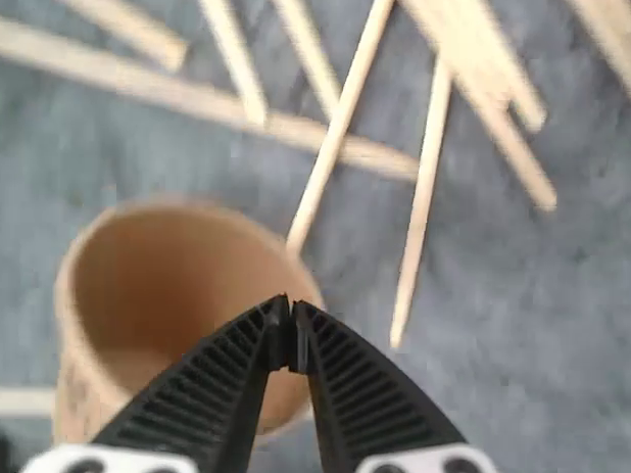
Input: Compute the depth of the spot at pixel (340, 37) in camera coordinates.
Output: about 14.7 cm
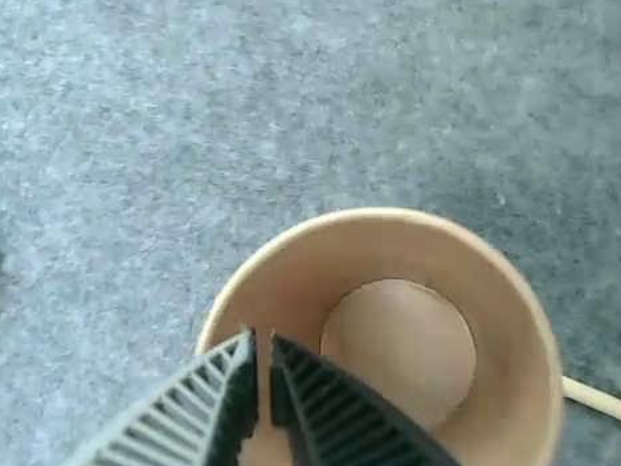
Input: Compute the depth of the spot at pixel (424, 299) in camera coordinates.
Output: about 19.4 cm
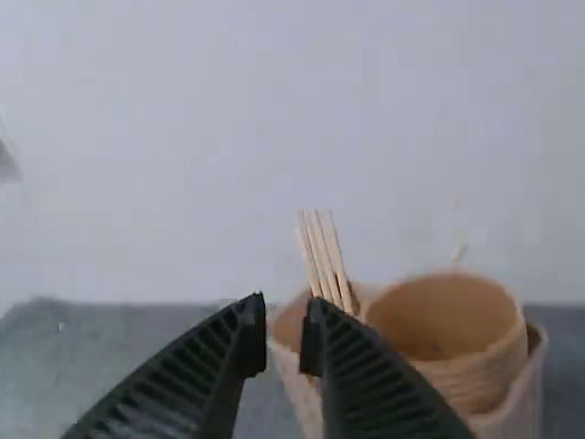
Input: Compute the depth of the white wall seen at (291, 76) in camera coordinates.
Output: about 47.1 cm
